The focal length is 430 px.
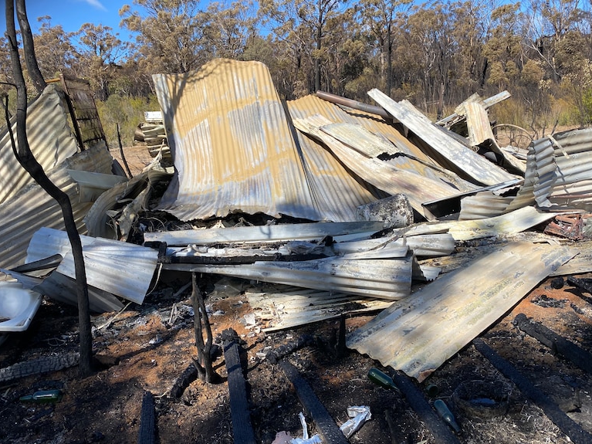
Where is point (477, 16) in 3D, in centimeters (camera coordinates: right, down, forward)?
(925, -1047, 2171)

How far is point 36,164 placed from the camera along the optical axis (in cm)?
222

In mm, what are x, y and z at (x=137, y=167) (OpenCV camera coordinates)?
(-3333, -1138, 9014)

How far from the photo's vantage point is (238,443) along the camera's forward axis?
2.13 meters

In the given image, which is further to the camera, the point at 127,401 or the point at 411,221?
the point at 411,221

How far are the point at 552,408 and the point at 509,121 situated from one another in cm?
1026

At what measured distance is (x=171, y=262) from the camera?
363 centimetres

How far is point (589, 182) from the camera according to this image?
4.11 meters

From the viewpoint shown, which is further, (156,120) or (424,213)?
(156,120)

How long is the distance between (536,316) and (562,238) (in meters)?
1.32

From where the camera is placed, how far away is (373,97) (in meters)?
6.93

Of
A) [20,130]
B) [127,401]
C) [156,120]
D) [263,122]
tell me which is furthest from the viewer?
[156,120]

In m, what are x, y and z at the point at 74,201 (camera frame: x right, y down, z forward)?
(-2.46, -0.22, 4.75)

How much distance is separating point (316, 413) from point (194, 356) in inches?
44.7

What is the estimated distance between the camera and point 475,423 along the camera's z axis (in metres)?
2.19

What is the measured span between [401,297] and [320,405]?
129 cm

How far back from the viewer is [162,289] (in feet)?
13.1

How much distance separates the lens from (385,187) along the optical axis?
202 inches

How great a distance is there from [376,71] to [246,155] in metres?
18.1

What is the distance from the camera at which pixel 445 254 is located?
12.9ft

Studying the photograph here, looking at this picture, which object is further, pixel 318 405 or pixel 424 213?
pixel 424 213

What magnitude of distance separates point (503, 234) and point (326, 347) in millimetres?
2375

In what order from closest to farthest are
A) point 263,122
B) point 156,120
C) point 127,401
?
point 127,401 → point 263,122 → point 156,120
